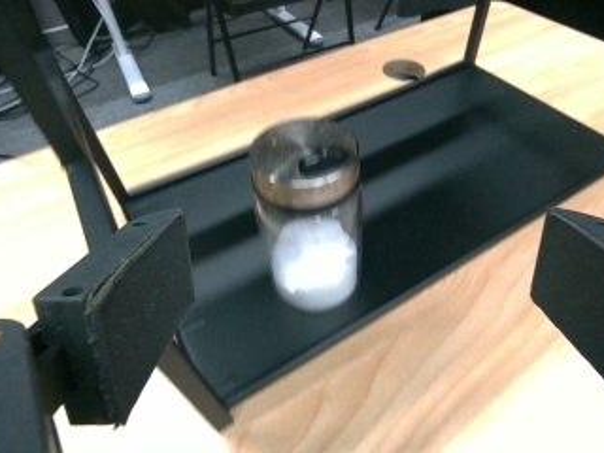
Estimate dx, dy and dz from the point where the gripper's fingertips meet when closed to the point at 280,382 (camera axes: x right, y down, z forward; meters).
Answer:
(-0.030, 0.078, 0.112)

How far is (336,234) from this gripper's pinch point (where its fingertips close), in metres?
0.100

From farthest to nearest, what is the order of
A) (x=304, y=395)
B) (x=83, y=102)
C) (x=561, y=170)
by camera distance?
(x=83, y=102)
(x=561, y=170)
(x=304, y=395)

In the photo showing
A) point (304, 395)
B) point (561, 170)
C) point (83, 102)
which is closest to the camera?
point (304, 395)

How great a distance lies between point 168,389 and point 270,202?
4.64 inches

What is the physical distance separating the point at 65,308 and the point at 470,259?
0.255m

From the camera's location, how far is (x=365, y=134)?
0.367 meters

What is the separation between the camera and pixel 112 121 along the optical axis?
1591mm

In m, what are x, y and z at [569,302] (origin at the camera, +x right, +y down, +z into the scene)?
(0.059, 0.017, 0.086)

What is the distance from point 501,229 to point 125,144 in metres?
0.330

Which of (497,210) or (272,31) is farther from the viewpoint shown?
(272,31)

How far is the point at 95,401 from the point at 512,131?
14.90 inches

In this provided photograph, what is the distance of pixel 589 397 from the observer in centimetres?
20.5

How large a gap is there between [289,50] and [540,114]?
1.675m

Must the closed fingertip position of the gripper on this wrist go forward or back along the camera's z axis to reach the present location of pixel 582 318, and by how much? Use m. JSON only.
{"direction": "back", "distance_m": 0.030}

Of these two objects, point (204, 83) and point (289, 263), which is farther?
point (204, 83)

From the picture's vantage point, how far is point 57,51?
196.2cm

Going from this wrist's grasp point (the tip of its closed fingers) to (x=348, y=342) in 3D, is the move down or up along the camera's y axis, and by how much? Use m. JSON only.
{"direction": "down", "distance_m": 0.061}

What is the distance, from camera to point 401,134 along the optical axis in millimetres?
363

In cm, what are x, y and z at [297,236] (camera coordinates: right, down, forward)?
(-0.2, 0.5, 20.9)

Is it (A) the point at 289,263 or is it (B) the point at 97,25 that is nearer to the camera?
(A) the point at 289,263

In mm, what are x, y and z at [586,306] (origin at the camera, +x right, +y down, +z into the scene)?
(59, 17, 80)

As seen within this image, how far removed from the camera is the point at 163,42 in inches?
80.76

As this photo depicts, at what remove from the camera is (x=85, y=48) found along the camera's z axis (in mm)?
1969

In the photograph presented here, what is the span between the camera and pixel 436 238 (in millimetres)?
280

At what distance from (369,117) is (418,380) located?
0.249m

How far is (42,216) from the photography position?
0.325 metres
